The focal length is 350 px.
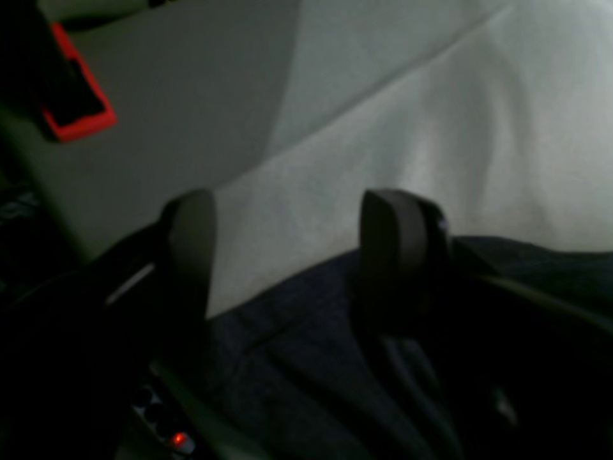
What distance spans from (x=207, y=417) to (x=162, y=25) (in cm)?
20.9

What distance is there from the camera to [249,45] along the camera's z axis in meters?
0.212

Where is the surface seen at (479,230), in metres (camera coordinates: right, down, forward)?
(0.116, 0.000, 0.239)

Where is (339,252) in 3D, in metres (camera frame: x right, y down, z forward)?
(0.019, 0.013, 0.201)

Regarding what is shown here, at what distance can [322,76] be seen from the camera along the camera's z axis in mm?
224

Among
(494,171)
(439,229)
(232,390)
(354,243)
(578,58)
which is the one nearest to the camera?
(439,229)

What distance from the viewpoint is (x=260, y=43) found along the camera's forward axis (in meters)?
0.215

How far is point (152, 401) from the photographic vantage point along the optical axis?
0.142 meters

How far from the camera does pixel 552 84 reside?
29.9 cm

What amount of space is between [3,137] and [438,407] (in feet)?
0.811

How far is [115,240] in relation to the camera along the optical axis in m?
0.163

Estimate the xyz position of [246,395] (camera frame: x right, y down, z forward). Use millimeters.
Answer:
(-27, 75, 156)

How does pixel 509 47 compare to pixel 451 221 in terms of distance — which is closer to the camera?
pixel 451 221

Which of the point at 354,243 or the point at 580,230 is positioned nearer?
the point at 354,243

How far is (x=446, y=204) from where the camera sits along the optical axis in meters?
0.234

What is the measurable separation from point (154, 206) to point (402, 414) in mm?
161

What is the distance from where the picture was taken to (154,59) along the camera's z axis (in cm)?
19.0

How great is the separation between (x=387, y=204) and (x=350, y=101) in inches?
6.40

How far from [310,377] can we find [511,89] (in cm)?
26.7

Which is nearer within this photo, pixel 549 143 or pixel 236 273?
pixel 236 273

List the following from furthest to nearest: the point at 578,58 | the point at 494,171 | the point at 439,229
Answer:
the point at 578,58, the point at 494,171, the point at 439,229

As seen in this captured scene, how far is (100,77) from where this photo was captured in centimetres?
17.8
